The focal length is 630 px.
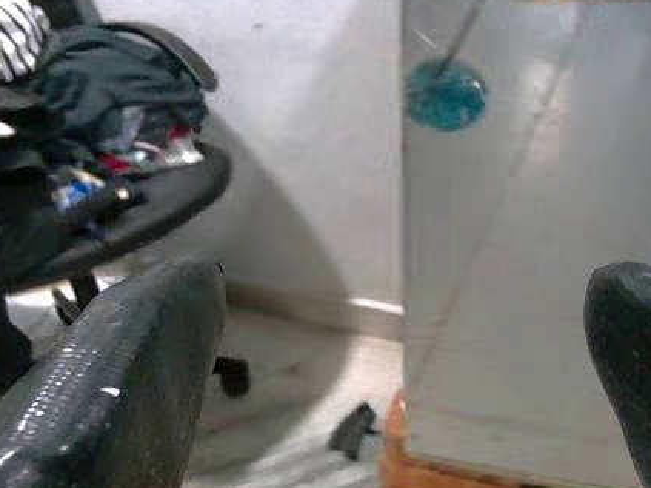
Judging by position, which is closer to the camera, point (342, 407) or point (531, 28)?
point (531, 28)

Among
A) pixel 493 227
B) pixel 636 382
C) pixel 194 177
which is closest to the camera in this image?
pixel 636 382

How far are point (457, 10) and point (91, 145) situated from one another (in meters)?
0.69

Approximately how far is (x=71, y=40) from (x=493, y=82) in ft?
2.63

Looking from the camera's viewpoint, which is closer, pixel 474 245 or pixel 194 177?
pixel 474 245

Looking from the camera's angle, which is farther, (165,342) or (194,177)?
(194,177)

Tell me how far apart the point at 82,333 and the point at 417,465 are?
2.922ft

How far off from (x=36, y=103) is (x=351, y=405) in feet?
2.45

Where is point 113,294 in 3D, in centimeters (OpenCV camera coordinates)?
(-2.6, 0.6, 7.9)

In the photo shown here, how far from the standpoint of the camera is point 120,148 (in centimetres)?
103.5

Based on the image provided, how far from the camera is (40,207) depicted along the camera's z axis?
2.961 feet

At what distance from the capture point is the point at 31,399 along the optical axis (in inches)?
2.46

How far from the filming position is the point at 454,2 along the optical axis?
0.52 meters

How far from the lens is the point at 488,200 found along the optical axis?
0.59 metres

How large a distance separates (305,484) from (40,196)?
0.61m

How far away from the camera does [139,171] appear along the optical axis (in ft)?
3.40

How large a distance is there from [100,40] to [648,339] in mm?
1141

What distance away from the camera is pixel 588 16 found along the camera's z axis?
48.1cm

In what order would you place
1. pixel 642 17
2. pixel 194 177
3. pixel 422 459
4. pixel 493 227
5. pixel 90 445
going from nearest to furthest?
pixel 90 445 < pixel 642 17 < pixel 493 227 < pixel 422 459 < pixel 194 177

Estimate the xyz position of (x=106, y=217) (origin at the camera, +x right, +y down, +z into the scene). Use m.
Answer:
(-0.325, -0.039, 0.959)

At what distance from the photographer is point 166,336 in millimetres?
75

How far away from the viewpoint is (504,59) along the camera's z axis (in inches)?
20.54

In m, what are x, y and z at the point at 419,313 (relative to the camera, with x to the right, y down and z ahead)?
(0.104, 0.076, 0.685)
